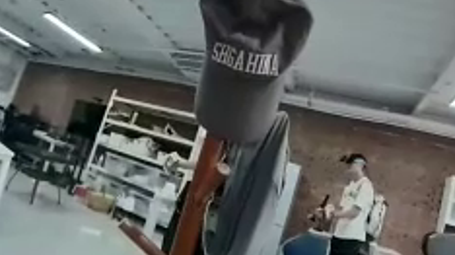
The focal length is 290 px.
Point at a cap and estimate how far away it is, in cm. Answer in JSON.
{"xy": [255, 16], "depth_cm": 35.4}
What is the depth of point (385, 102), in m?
4.50
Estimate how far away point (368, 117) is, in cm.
424.2
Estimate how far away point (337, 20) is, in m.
2.91
